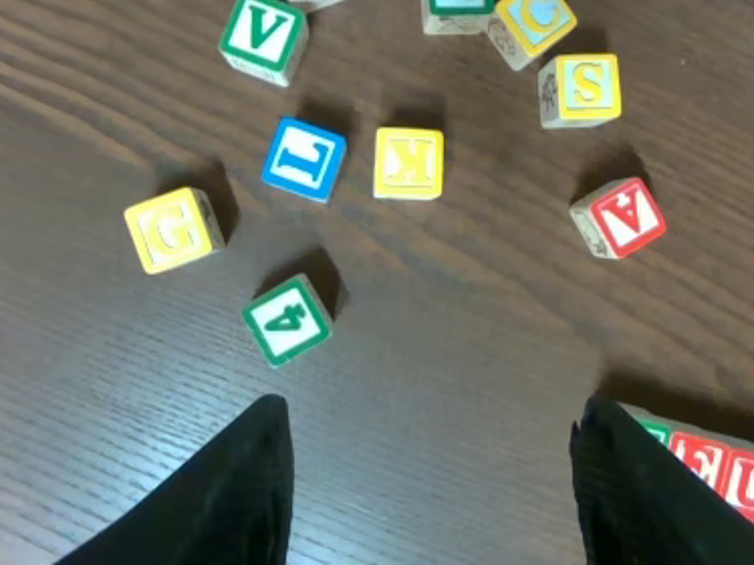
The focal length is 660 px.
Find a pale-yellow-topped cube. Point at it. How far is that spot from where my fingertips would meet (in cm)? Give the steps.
Where the fingertips would meet: pixel (421, 434), depth: about 9.5 cm
Pale-yellow-topped cube: pixel (408, 148), depth: about 29.4 cm
Ahead = object depth - fingertip depth = 29.4 - 9.5 = 19.9 cm
Right of the fingertips: about -0.8 cm
Down from the fingertips: about -5.8 cm
Total distance = sqrt(ahead^2 + right^2 + down^2) = sqrt(19.9^2 + (-0.8)^2 + (-5.8)^2) = 20.7 cm
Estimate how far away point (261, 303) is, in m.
0.284
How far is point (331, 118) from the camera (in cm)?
32.1
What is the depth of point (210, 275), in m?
0.312
